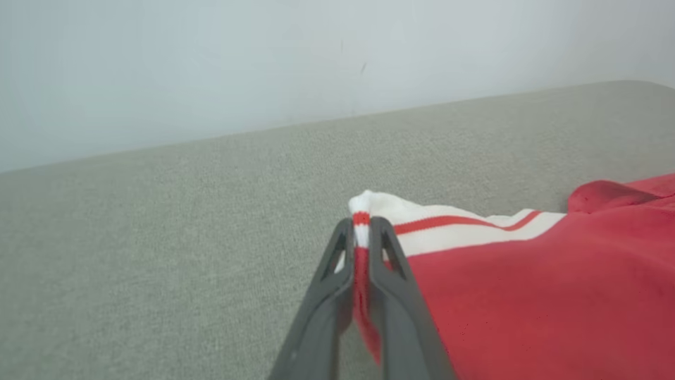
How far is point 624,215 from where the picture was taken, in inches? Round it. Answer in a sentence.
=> Looking through the camera, point 624,215 is about 8 inches away.
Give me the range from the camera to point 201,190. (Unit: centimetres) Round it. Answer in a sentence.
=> From the viewpoint of this photo, point 201,190 is 29 centimetres away.
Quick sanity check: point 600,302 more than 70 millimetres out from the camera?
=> Yes
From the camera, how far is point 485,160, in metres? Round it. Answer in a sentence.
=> Point 485,160 appears at a camera distance of 0.31 metres.
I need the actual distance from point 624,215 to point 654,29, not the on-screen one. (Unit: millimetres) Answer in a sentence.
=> Going straight from point 624,215 to point 654,29 covers 707 millimetres.
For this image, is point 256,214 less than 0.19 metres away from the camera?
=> No
